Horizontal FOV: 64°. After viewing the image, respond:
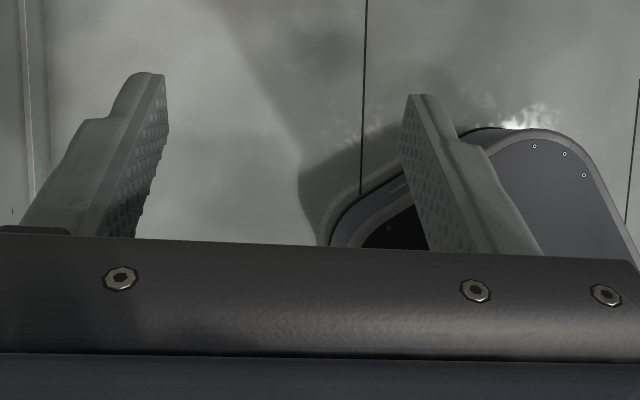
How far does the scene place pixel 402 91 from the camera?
1.043m

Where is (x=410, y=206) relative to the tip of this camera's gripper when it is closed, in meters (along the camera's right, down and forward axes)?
(0.155, 0.038, 0.657)

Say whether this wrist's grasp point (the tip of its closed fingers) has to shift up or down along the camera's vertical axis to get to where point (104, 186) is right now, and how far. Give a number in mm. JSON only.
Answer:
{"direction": "down", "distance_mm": 25}

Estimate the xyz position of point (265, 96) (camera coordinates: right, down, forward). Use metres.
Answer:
(-0.108, -0.205, 1.014)

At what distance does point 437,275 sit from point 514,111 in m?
1.089

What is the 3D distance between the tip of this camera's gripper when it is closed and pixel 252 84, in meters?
0.878

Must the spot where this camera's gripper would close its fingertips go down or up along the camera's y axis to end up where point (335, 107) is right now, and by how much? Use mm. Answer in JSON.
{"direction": "up", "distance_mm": 159}

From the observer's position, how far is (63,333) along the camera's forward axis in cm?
6.2

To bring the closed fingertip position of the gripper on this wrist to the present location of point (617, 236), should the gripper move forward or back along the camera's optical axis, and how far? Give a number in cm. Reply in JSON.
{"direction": "forward", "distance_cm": 70.4}

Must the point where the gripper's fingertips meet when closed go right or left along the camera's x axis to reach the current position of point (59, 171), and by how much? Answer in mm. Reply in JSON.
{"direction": "left", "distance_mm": 45}

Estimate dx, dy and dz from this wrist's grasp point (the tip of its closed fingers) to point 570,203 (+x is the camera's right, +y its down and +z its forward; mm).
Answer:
(424, 33, 686)

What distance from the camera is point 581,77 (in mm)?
1081

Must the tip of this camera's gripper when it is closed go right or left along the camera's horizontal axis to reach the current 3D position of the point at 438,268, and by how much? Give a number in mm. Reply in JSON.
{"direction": "right", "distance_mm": 28}

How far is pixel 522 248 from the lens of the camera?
0.342 feet

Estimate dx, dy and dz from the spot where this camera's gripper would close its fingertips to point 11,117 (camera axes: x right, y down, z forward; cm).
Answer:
(-50.0, -10.9, 68.6)

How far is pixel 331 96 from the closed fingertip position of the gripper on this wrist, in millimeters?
886

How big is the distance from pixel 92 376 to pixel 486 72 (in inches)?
43.39

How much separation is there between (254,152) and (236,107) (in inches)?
3.73

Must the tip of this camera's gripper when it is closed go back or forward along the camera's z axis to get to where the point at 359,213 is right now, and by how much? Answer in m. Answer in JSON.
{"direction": "forward", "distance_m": 0.736}

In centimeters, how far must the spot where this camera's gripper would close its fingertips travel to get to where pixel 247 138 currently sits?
87.6
